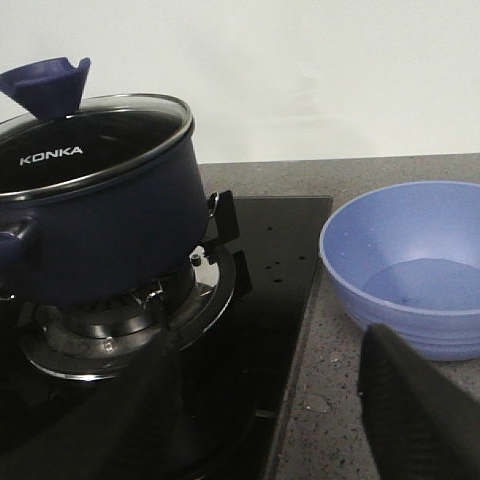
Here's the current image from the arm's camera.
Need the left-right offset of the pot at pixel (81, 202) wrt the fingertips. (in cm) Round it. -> Probably 11 cm to the left.
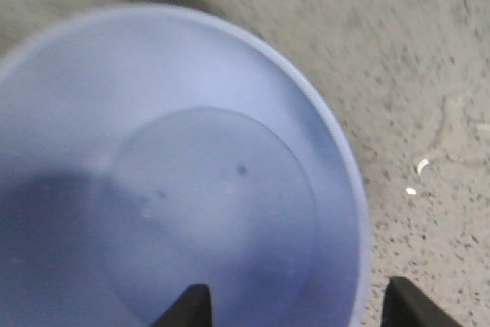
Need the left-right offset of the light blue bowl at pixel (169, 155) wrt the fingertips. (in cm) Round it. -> Probably 6 cm to the left.
